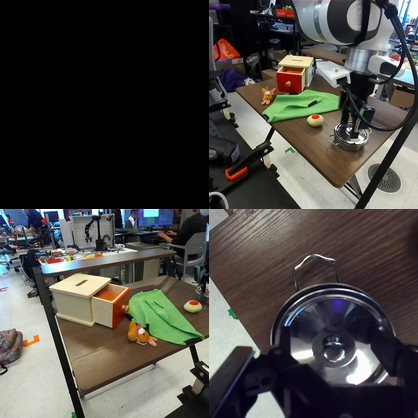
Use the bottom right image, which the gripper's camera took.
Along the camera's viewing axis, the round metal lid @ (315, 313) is 16.9 cm out.
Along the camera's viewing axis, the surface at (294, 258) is 19.0 cm out.
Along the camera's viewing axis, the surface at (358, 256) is 18.7 cm out.
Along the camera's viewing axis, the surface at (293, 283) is 19.6 cm out.
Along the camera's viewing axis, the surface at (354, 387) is 9.7 cm out.
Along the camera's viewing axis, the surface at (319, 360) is 17.0 cm out.
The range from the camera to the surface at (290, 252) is 18.9 cm.
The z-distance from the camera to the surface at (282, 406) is 10.6 cm.
